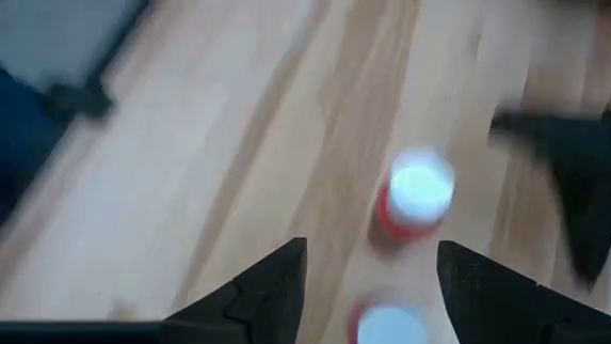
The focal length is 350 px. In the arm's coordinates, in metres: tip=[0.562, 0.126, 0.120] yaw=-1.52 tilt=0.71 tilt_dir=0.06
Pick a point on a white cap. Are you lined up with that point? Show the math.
White cap: at (422, 174)
Where the gripper would land, going straight down: (359, 290)
Gap right in the image ≈ 0.023 m
Gap up in the image ≈ 0.040 m
Image right, in the arm's axes = (cos(yaw), sin(yaw)) = (cos(-1.52), sin(-1.52)) = (0.051, -0.999)
Image up, in the arm's axes = (-sin(yaw), cos(yaw)) = (0.999, 0.051)
Move = gap right × image right + gap up × image up = 0.023 × (0.051, -0.999) + 0.040 × (0.999, 0.051) = (0.041, -0.021) m
New position = tip + move = (0.562, 0.126) + (0.041, -0.021) = (0.603, 0.105) m
Length of the move = √(0.041² + (-0.021)²) = 0.046 m
Lined up (within 0.02 m)? 0.046 ≥ 0.02, so no
